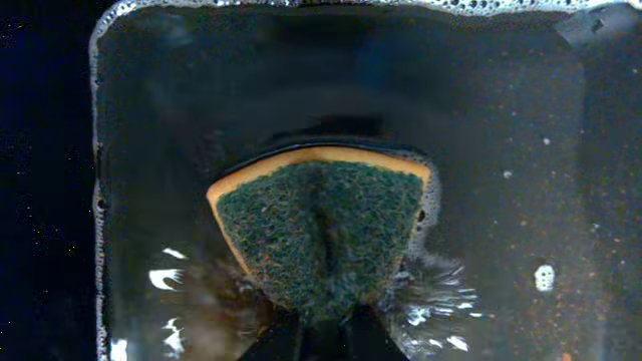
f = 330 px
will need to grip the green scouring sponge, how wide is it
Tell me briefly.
50 mm, roughly.
